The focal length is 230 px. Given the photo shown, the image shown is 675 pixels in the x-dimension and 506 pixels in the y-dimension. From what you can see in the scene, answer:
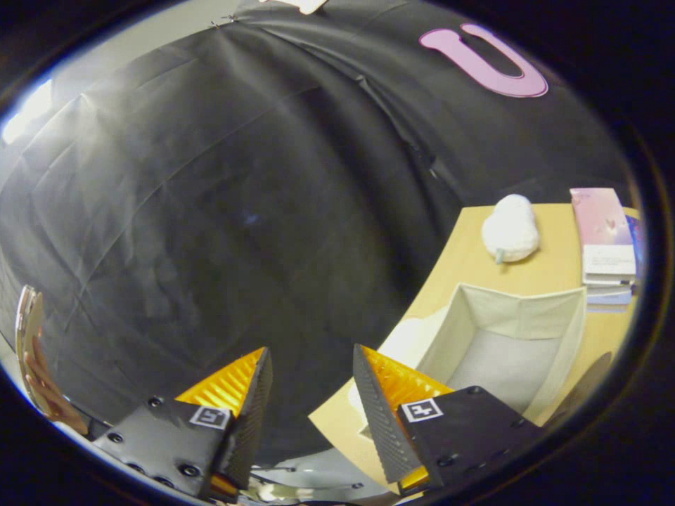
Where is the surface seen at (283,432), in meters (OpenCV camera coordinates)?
(-0.150, 0.654, 0.499)

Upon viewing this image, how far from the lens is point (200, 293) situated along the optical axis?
0.41 meters

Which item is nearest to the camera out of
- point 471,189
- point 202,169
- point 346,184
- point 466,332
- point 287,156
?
point 466,332

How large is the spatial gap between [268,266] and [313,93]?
1.905 ft

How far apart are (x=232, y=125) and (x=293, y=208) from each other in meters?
0.28

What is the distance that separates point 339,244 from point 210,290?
32.9 cm

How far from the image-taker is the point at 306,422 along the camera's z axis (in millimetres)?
542

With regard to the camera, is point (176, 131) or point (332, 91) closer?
point (176, 131)

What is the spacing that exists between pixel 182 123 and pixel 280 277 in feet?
1.58

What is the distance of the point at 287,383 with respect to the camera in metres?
0.52

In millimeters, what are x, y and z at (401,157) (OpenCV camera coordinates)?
(221, -366, 696)

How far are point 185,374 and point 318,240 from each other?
494 mm

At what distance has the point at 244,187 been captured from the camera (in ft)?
1.46

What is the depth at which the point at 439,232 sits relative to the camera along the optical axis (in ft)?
2.69

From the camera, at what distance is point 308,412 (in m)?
0.55

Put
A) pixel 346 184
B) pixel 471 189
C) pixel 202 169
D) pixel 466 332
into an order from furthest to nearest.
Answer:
pixel 471 189
pixel 346 184
pixel 202 169
pixel 466 332

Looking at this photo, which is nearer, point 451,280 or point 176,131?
point 176,131

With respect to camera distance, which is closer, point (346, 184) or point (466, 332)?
point (466, 332)

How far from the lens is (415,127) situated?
673mm

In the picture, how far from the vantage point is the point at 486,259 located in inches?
19.67

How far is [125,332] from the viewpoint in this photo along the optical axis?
30.7 centimetres

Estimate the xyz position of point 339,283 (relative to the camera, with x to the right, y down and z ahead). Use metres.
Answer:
(0.005, 0.090, 0.586)

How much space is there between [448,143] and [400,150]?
0.18 metres
